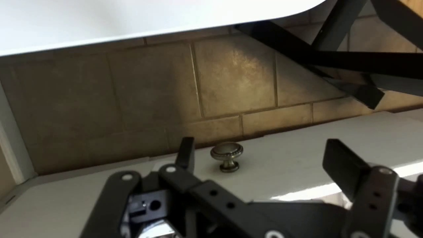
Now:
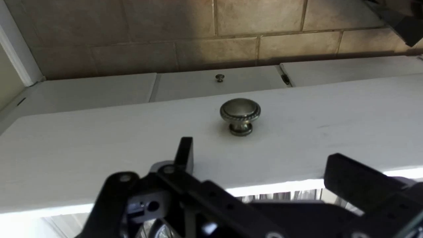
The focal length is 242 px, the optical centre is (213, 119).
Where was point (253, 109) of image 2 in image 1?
[237, 147]
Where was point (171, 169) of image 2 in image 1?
on the gripper
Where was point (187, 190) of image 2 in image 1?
on the gripper
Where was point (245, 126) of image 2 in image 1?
[232, 163]
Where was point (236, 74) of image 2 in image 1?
hidden
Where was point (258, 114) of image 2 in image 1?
[241, 151]
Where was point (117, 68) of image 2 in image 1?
[111, 157]
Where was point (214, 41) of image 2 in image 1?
[201, 123]
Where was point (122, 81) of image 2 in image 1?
[115, 168]
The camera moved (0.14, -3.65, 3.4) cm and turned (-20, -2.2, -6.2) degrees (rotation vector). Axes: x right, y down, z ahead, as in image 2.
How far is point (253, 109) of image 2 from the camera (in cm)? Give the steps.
Match in image 1: (237, 147)
Lens distortion: small
With the camera's turn undone = (237, 147) rotated by (20, 2.2, 6.2) degrees = (248, 65)
Parallax in y = 65 - 109 = -44 px
Pixels from centre = 65 - 119 = -54 px
Depth = (focal length * move down - pixels from centre * move ahead) / parallax = (242 * (-3.65) - (-54) * 3.4) / (-44) = (-883.3 - (-183.6)) / (-44) = -699.7 / (-44) = 15.9 cm
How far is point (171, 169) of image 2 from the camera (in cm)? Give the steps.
Match in image 1: it moves with the camera, so can't triangulate
Depth ≈ 11.4 cm
